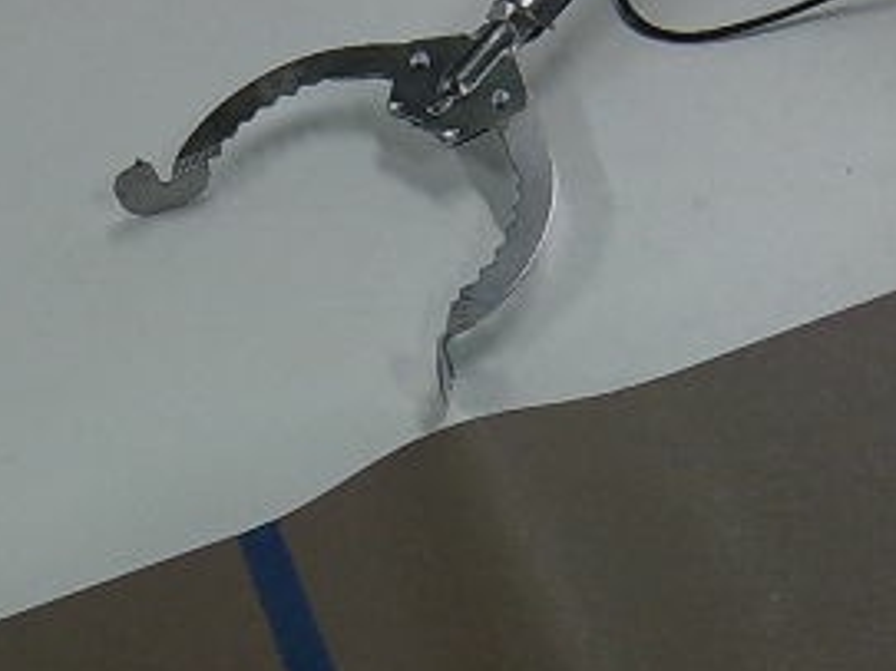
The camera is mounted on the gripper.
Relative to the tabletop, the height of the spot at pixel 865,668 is 109 mm.
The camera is 412 mm above the tabletop.
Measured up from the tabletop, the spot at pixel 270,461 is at 0 mm.
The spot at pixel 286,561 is 108 mm above the tabletop.
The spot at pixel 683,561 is 108 mm above the tabletop.
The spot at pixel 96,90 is 0 mm above the tabletop.
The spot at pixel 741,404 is 108 mm above the tabletop.
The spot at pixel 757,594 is 109 mm above the tabletop.
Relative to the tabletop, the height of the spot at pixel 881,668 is 109 mm.
